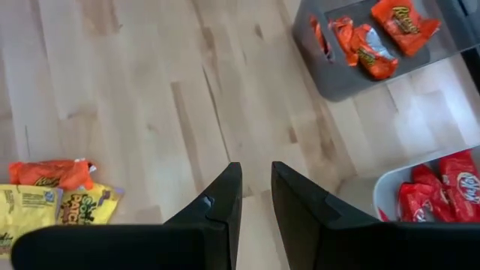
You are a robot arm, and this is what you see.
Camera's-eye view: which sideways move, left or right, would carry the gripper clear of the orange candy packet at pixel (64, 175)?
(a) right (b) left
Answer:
(a)
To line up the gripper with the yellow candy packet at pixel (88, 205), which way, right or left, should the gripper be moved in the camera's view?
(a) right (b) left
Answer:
(b)
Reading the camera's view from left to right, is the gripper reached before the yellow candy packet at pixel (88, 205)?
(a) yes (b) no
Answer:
(b)
